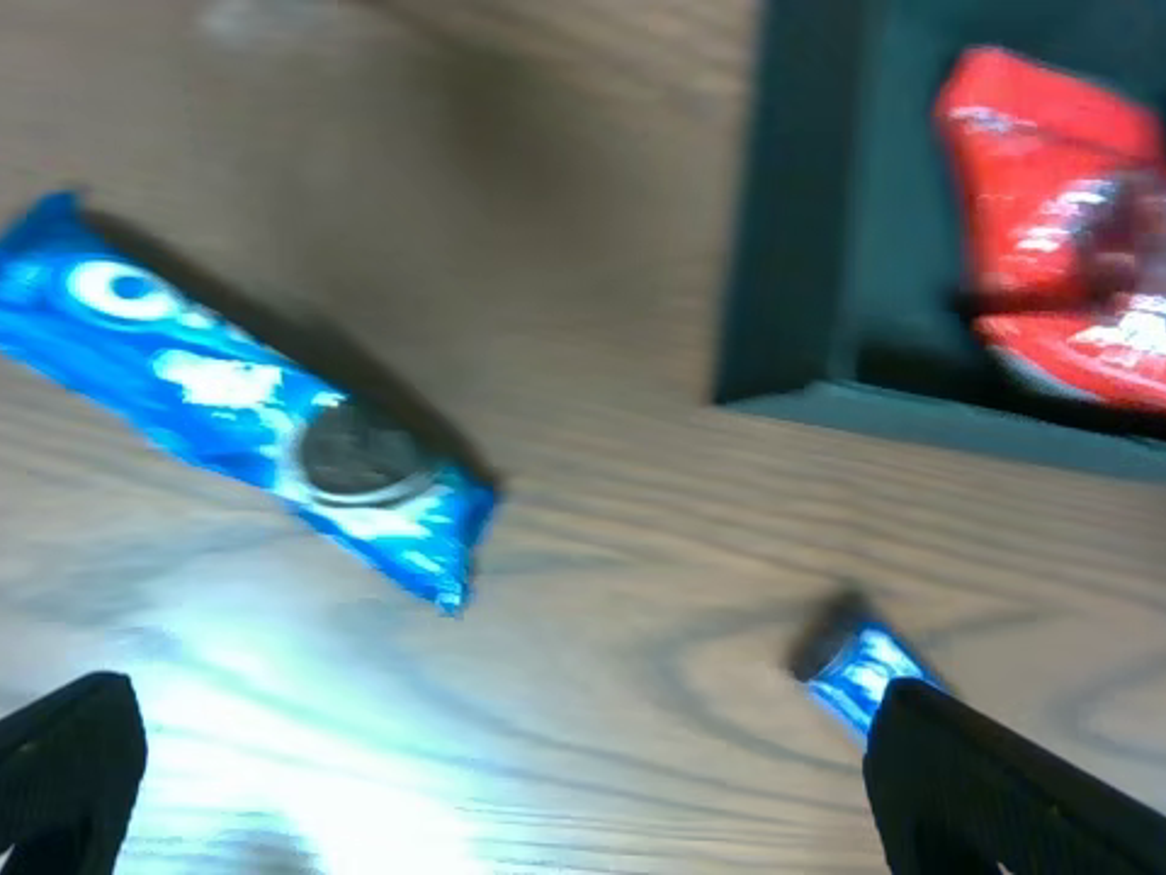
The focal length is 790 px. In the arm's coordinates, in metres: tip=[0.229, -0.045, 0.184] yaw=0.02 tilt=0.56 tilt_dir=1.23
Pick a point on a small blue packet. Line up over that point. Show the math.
Small blue packet: at (42, 292)
Going straight down, the gripper lands at: (387, 576)
Error right in the picture ≈ -0.101 m
Error up in the picture ≈ 0.084 m
Picture right, in the arm's axes = (cos(yaw), sin(yaw)) = (cos(0.02), sin(0.02)) = (1.000, 0.020)
Picture up, in the arm's axes = (-sin(yaw), cos(yaw)) = (-0.020, 1.000)
Move = error right × picture right + error up × picture up = -0.101 × (1.000, 0.020) + 0.084 × (-0.020, 1.000) = (-0.103, 0.082) m
Target = tip + move = (0.229, -0.045) + (-0.103, 0.082) = (0.126, 0.037) m
Distance to move = √((-0.103)² + 0.082²) = 0.132 m
Already lined up (within 0.02 m)? 0.132 ≥ 0.02, so no
